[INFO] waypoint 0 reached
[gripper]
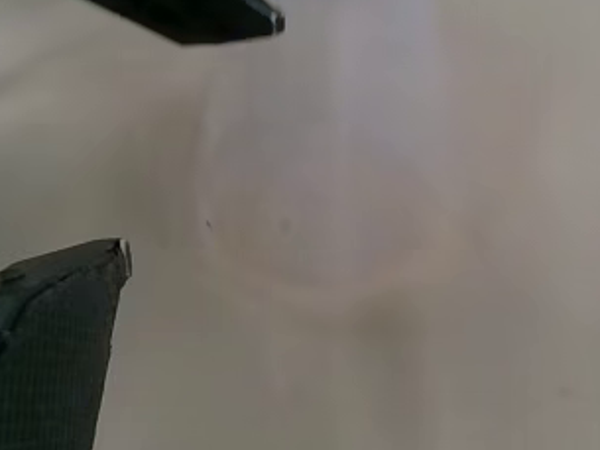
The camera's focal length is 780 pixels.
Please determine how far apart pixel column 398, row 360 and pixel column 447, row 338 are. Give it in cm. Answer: roughly 1.8 cm
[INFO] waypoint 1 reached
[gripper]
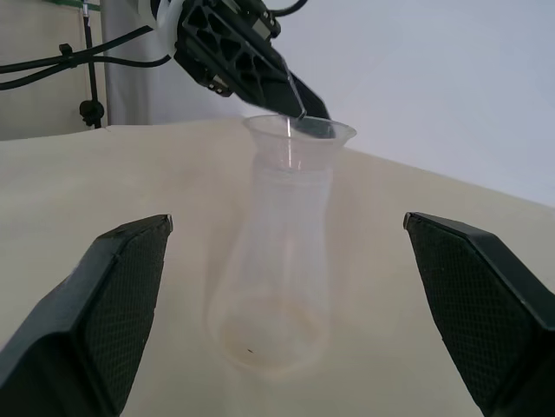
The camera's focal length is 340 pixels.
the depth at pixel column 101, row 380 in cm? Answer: roughly 6.0 cm
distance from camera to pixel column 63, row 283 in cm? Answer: roughly 6.2 cm
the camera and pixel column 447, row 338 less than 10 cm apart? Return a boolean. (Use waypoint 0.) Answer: false
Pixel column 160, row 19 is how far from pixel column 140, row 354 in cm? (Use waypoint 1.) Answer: roughly 15.7 cm
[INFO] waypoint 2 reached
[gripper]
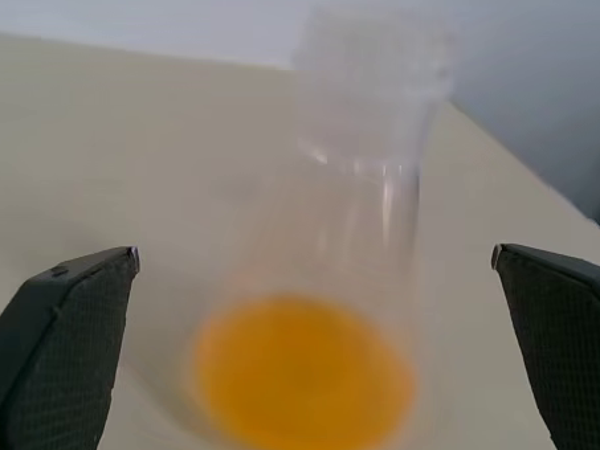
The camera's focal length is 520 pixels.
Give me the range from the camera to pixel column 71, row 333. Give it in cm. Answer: roughly 6.9 cm
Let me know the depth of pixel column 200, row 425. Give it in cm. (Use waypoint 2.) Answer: roughly 20.5 cm
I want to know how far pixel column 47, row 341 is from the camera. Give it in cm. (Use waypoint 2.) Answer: roughly 6.3 cm
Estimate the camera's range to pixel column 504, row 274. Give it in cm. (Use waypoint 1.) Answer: roughly 6.3 cm
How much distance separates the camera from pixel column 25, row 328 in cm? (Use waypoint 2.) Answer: roughly 6.4 cm
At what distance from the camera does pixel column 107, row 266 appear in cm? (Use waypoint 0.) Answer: roughly 9.7 cm
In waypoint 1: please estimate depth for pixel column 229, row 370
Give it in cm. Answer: roughly 20.7 cm
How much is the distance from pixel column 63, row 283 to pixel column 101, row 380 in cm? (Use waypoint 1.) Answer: roughly 1.9 cm
